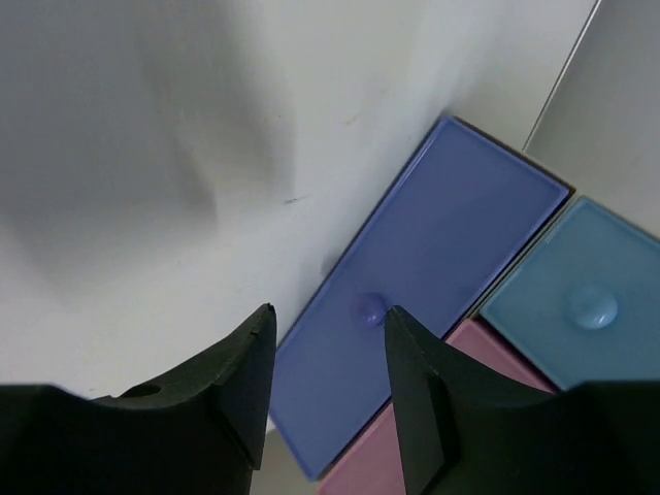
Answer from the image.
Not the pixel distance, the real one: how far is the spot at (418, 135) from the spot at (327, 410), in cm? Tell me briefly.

Approximately 17.1 centimeters.

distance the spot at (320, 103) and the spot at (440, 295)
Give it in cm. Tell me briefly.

It's about 11.4 centimeters.

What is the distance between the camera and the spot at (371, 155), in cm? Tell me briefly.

Close to 20.8 centimeters.

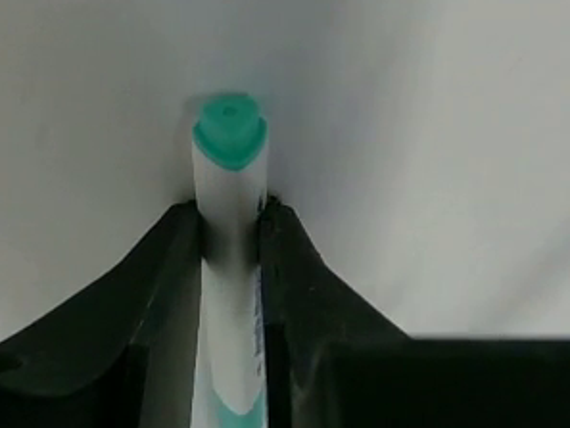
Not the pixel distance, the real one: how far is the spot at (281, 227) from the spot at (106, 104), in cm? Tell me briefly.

Approximately 3.5 centimeters.

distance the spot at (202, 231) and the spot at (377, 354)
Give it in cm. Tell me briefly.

It's about 10.7 centimeters.

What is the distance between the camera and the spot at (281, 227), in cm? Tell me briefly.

Close to 12.5 centimeters.

